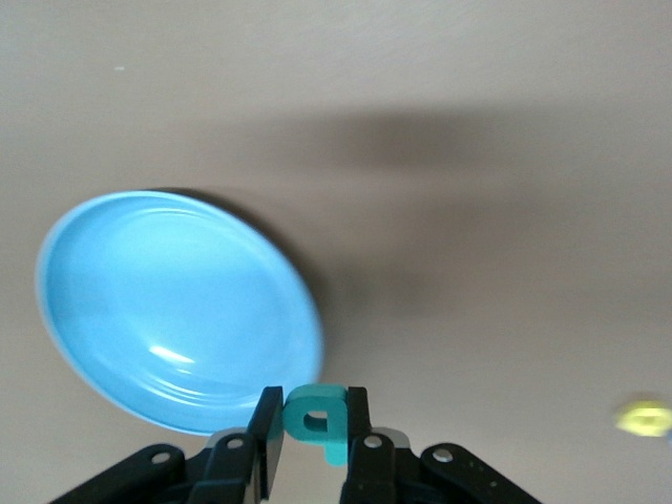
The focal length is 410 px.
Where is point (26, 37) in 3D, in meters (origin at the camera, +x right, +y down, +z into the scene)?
(-0.178, -0.125, 0.230)

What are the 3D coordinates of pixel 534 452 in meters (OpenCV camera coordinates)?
(0.154, 0.153, 0.317)

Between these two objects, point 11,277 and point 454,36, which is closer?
point 454,36

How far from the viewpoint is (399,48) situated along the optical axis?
209mm

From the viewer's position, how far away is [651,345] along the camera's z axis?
26.4 cm

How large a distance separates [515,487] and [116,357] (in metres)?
0.308

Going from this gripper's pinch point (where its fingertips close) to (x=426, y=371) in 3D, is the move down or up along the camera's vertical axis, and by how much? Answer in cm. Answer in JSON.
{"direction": "down", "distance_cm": 2.1}

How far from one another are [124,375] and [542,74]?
1.146 feet

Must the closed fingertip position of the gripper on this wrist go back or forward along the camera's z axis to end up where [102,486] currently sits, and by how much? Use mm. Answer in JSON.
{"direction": "back", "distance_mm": 67}

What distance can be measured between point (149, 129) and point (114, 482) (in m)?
0.206

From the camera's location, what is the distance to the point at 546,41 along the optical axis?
7.87 inches

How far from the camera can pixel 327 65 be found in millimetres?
217

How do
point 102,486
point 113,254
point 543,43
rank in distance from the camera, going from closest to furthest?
1. point 102,486
2. point 543,43
3. point 113,254

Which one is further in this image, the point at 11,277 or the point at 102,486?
the point at 11,277

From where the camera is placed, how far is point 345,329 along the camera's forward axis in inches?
11.38

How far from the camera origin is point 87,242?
0.270 meters

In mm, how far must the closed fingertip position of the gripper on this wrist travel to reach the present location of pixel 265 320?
130

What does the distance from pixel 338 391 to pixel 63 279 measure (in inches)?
9.23

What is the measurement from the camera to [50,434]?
38.5 centimetres

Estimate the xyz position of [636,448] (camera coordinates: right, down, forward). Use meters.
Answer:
(0.223, 0.144, 0.302)

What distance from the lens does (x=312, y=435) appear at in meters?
0.149

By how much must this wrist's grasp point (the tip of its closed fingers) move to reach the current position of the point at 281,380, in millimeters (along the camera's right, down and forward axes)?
(-32, 29, 136)

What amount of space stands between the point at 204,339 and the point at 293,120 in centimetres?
17.3

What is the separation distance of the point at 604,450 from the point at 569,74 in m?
0.275

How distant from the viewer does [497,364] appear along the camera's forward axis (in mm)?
286

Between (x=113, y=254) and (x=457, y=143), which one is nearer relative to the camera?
(x=457, y=143)

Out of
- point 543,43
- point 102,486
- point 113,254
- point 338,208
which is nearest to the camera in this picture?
point 102,486
